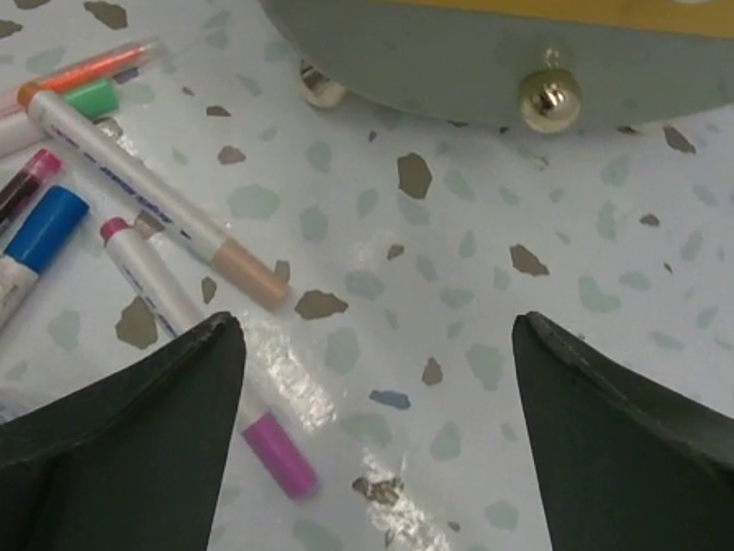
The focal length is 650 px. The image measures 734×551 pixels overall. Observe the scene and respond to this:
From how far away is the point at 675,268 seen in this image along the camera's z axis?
11.55 inches

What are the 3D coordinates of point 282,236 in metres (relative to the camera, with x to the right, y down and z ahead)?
(-0.034, -0.016, 0.261)

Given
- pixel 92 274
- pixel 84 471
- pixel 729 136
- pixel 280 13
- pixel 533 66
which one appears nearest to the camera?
pixel 84 471

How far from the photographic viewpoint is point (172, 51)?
0.891 feet

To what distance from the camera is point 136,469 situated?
0.294ft

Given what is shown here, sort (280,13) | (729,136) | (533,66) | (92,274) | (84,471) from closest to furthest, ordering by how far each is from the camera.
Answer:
(84,471) → (280,13) → (533,66) → (92,274) → (729,136)

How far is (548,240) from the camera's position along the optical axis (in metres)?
0.284

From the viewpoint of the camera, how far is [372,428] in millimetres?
250

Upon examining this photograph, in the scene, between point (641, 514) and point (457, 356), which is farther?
point (457, 356)

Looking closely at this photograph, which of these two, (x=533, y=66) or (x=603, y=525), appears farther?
(x=533, y=66)

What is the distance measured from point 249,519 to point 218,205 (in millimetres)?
119

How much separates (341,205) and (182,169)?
0.216ft

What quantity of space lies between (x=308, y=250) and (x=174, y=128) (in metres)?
0.075

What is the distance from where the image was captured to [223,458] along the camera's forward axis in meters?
0.137

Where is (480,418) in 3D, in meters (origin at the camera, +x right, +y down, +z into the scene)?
(0.046, 0.057, 0.259)

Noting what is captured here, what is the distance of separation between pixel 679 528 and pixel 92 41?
27.6 cm

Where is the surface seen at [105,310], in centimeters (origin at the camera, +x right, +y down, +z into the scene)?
(-9.7, 1.3, 24.1)

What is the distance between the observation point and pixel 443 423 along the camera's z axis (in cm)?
25.6

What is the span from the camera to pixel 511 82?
23.2 centimetres

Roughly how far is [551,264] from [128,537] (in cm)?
22.8

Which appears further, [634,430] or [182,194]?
[182,194]

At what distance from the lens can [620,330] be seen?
280 millimetres

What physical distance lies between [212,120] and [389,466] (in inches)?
6.16
